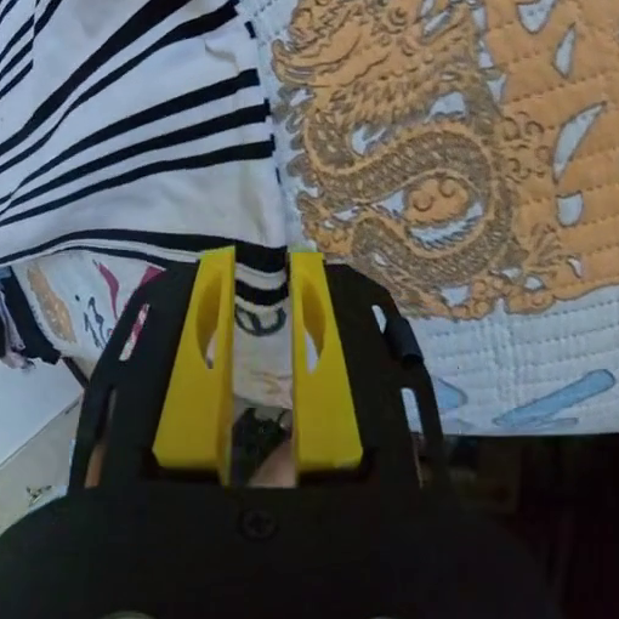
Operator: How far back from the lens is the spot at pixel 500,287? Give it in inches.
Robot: 5.9
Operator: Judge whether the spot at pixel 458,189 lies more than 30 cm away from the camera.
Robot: no
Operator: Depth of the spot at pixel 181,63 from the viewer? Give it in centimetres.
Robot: 14.1
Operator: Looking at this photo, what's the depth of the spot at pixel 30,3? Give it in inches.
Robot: 5.6
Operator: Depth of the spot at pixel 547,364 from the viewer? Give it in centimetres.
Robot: 16.0
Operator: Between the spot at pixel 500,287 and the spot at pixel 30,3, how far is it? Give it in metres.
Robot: 0.392
